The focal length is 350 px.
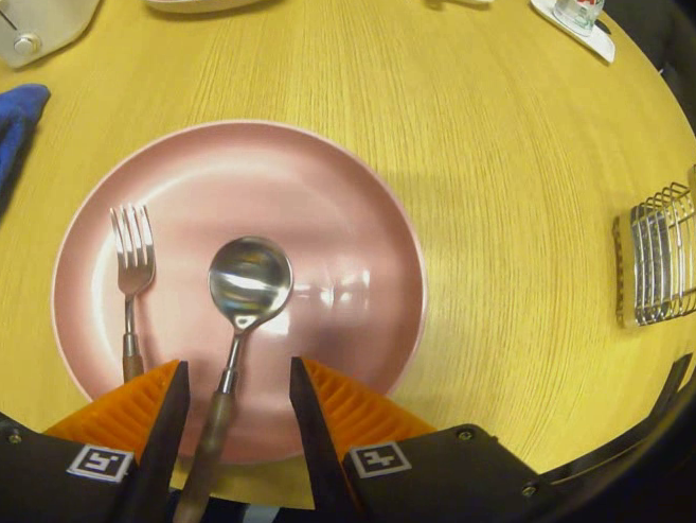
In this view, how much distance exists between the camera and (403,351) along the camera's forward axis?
15.5 centimetres

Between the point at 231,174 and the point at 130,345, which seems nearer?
the point at 130,345

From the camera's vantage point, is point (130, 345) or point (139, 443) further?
point (130, 345)

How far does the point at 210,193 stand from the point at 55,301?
4.45 inches

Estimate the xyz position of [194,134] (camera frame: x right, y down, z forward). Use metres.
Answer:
(-0.081, -0.081, 0.165)

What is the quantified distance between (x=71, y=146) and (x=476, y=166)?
0.296m

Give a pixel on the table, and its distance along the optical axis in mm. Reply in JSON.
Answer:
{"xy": [488, 131], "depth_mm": 224}

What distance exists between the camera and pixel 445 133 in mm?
218

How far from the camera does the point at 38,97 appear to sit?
0.183 m

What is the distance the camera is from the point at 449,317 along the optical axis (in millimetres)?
184

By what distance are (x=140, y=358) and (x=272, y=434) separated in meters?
0.081

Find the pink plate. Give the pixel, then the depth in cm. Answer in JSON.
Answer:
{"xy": [345, 205], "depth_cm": 18.3}

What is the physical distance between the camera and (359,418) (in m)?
0.103

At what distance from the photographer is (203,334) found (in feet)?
0.542

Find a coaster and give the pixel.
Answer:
[598,40]

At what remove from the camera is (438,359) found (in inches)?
6.96

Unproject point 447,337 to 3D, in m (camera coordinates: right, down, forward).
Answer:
(0.056, 0.047, 0.181)

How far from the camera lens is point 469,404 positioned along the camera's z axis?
17.2cm

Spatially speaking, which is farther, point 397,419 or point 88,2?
point 88,2

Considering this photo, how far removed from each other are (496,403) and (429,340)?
0.066 meters
